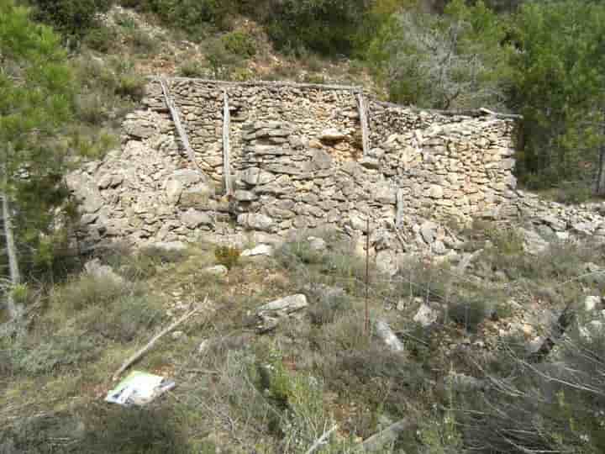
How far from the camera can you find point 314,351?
342cm

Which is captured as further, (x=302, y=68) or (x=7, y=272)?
(x=302, y=68)

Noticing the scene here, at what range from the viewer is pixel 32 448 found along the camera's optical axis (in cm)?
238

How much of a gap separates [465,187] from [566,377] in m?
5.55

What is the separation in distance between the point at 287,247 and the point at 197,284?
148cm

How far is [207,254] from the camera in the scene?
541 centimetres

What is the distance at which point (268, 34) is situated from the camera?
47.2ft

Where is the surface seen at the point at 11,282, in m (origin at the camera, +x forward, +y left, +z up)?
(3.71, 3.21, -0.62)

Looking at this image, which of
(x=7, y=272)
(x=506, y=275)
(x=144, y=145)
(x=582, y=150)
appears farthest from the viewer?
(x=582, y=150)

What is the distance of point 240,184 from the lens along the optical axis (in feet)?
21.2

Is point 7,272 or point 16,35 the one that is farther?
point 7,272

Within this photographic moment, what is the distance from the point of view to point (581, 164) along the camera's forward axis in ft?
35.9

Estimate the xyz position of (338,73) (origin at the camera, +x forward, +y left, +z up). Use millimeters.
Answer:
(13969, -1482, 6362)

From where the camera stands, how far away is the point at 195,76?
34.7 feet

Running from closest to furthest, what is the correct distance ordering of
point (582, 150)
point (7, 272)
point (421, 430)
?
1. point (421, 430)
2. point (7, 272)
3. point (582, 150)

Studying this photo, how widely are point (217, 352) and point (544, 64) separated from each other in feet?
41.1

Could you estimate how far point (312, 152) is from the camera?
659 centimetres

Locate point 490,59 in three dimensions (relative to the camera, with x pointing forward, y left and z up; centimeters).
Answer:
(1064, -594, 530)

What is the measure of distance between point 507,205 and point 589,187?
5.57 m

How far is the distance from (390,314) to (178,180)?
16.1ft

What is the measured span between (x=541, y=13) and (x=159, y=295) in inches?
565

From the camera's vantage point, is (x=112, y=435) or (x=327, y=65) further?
(x=327, y=65)

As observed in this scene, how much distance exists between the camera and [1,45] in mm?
3316
